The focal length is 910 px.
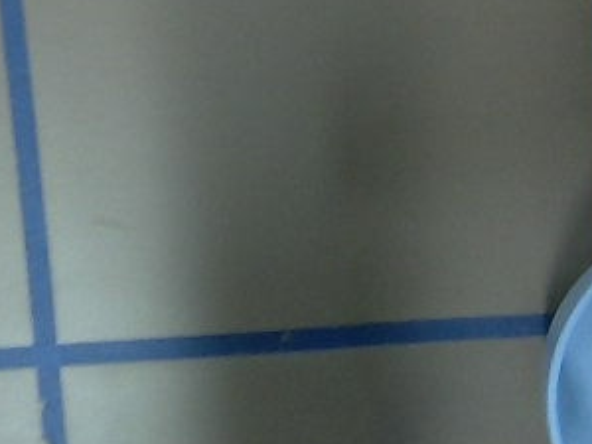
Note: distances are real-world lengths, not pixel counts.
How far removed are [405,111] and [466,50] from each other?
3.5 cm

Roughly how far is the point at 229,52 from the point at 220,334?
11.7 cm

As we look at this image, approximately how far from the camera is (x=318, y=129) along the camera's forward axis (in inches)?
14.76

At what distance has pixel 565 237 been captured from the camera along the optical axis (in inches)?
15.24

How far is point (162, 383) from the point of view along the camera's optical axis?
1.267 feet

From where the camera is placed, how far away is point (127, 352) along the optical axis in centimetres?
38.3

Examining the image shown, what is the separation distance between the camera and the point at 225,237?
0.379 meters

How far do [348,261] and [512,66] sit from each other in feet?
0.340

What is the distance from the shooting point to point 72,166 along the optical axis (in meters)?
0.371

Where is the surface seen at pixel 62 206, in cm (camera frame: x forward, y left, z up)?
(37.4, 9.7, 0.6)

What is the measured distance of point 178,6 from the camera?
0.365 m

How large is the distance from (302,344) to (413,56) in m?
0.127

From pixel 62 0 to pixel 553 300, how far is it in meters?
0.237

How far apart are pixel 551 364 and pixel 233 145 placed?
147mm

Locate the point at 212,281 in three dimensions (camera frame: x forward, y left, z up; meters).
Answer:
(0.381, 0.035, -0.025)

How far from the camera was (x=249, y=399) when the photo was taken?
0.389m

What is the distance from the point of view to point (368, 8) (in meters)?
0.369

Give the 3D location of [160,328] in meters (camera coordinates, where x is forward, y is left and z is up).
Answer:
(0.383, 0.057, -0.045)
